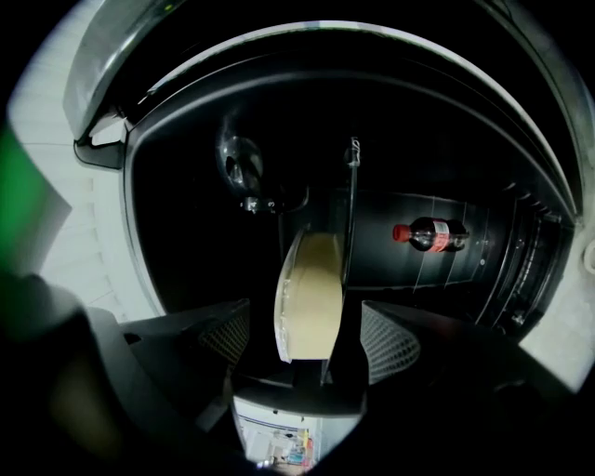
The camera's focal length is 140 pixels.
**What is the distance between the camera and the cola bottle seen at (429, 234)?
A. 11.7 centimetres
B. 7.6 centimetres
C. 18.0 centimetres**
C

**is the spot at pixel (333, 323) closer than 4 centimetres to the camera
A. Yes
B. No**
B

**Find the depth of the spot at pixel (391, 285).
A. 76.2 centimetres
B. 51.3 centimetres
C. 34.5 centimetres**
C

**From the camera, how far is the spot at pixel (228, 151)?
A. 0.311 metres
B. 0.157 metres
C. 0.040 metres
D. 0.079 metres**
D

